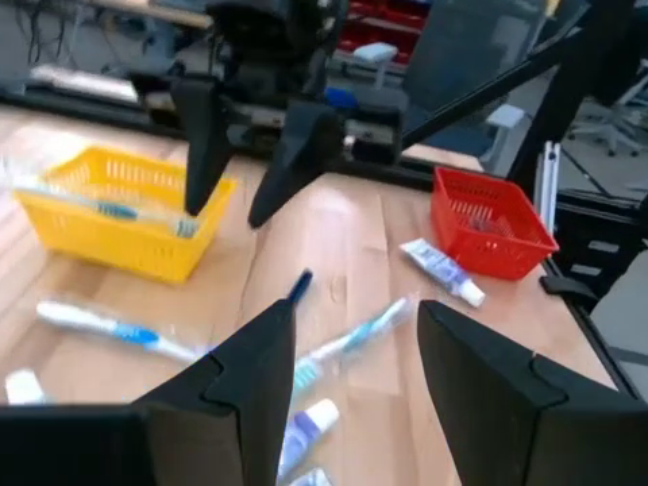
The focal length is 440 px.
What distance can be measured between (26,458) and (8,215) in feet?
1.47

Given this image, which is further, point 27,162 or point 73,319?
point 27,162

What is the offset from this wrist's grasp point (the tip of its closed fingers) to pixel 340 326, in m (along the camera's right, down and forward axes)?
(0.005, 0.050, 0.258)

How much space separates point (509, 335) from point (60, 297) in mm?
384

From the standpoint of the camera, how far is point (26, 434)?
0.03m

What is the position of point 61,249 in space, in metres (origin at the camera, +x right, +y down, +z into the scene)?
(-0.221, 0.005, 0.363)

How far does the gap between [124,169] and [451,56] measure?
2108 millimetres

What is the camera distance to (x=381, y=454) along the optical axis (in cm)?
28.0

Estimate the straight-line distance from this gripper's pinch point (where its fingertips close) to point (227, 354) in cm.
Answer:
4.2

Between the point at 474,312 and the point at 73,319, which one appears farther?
the point at 474,312

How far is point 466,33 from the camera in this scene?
2149 mm

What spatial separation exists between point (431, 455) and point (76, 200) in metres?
0.33

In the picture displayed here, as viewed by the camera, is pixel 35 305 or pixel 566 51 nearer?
pixel 35 305

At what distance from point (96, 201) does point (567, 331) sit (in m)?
0.45

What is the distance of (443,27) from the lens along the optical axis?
84.66 inches

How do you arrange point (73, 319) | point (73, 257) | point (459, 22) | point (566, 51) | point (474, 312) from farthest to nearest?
point (459, 22)
point (566, 51)
point (474, 312)
point (73, 257)
point (73, 319)

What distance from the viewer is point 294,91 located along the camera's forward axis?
27.2cm

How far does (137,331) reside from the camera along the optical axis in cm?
30.5

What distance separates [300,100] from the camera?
0.26 meters

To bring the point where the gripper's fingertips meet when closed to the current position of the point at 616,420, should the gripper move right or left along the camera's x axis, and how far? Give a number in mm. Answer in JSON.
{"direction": "right", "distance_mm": 21}

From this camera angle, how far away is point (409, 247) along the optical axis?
472 mm

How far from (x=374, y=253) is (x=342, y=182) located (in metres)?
0.15

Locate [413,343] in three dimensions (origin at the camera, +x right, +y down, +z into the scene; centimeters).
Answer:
(7.6, 8.5, 37.0)

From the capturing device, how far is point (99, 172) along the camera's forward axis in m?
0.42

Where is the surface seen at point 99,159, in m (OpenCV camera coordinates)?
(-0.218, -0.080, 0.419)

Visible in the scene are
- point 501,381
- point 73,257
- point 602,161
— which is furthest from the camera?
point 602,161

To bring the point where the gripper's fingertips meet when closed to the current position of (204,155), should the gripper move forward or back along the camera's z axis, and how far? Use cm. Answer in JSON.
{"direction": "forward", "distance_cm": 14.8}
